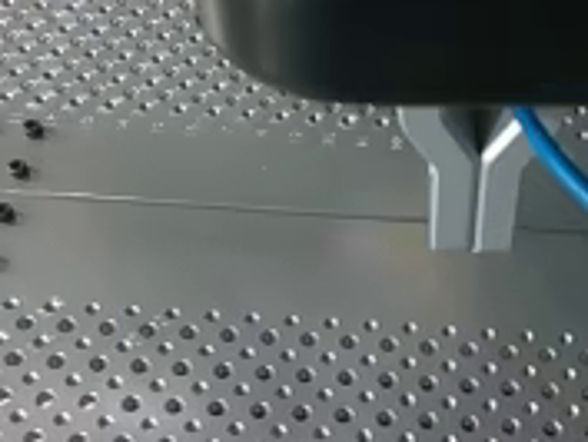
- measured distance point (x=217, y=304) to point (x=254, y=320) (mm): 20
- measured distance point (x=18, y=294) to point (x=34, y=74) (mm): 156
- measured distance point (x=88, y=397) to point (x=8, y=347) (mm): 49
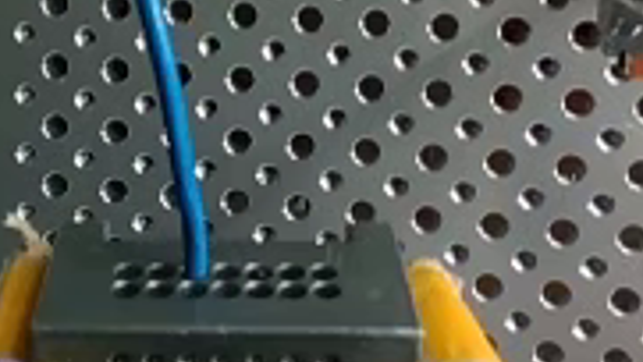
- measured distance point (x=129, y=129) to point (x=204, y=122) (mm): 24
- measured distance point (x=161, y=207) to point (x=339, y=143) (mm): 62
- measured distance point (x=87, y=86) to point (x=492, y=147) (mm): 127
